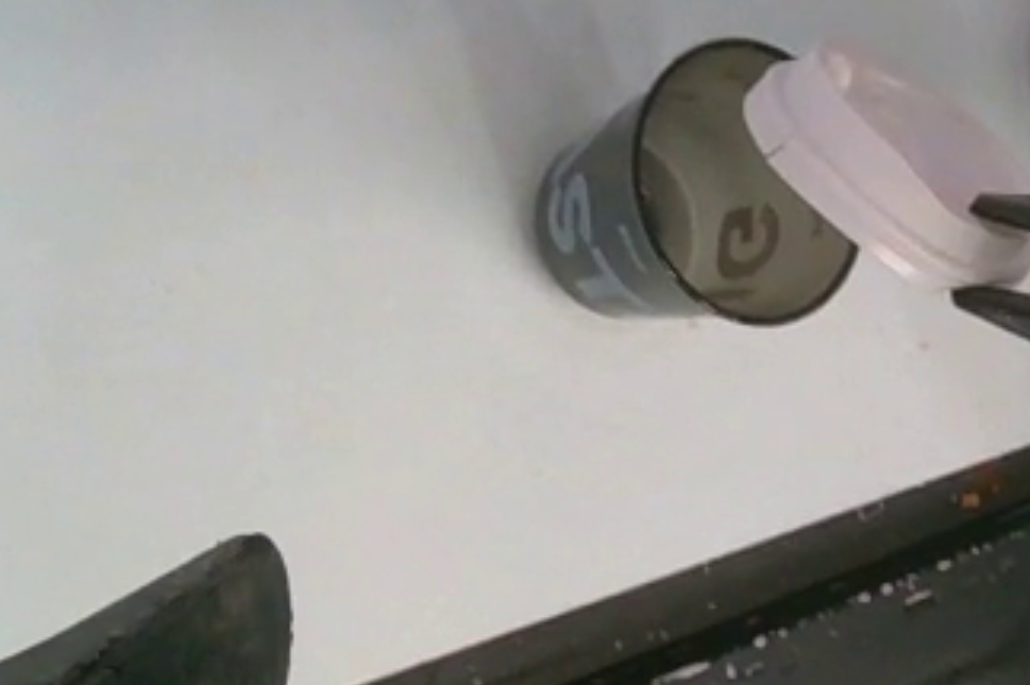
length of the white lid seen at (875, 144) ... 8.2 cm
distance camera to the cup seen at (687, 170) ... 44.0 cm
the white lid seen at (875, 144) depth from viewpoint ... 33.3 cm
